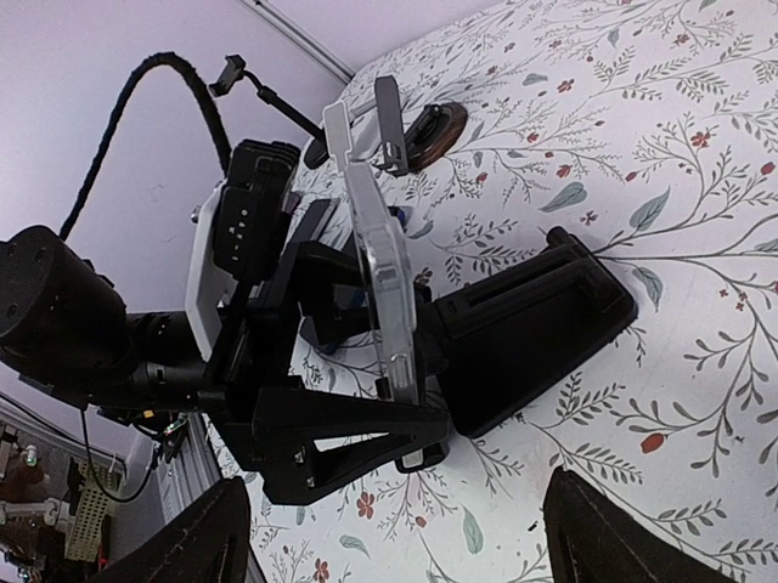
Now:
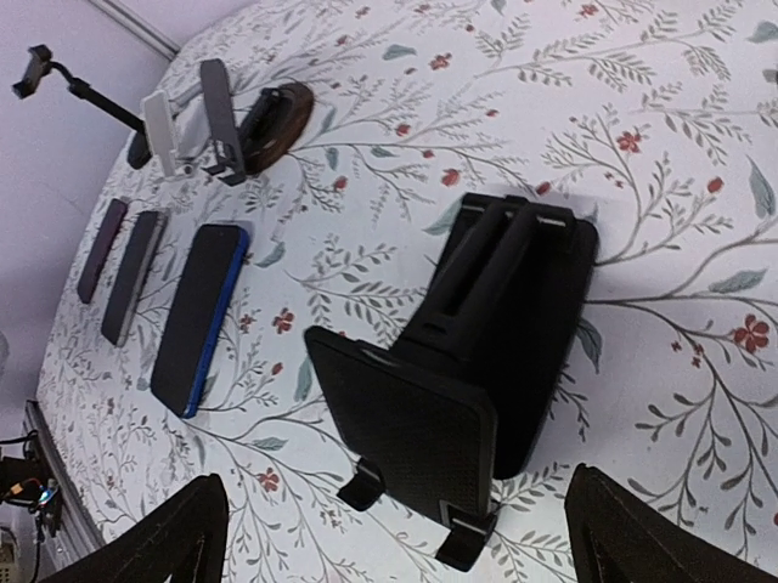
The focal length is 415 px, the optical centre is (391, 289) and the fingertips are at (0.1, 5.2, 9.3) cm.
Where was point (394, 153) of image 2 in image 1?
[524, 155]
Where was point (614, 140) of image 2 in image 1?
[689, 139]
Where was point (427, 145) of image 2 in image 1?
[549, 148]
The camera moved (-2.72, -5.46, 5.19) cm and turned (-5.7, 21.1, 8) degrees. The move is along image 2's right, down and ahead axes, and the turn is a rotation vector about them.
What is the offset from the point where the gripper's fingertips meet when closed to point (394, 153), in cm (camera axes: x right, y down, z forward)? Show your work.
In image 1: (524, 155)
Lens distortion: too large to triangulate
Estimated depth ≈ 24.4 cm
Right of the camera ≈ 0.2 cm
Down from the camera ≈ -8.3 cm
From the fingertips = (right, down, depth) - fingertips = (0.2, -8.3, 24.4) - (0.1, 5.2, 9.3) = (0.1, -13.5, 15.1) cm
If I closed now, would that point be between the fingertips? no
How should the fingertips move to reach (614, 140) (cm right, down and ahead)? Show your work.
In image 1: (689, 139)
Lens distortion: too large to triangulate
Estimated depth ≈ 17.5 cm
Right of the camera ≈ 11.0 cm
Down from the camera ≈ -7.3 cm
From the fingertips = (right, down, depth) - fingertips = (11.0, -7.3, 17.5) - (0.1, 5.2, 9.3) = (10.9, -12.5, 8.2) cm
If I closed now, would that point be between the fingertips? no
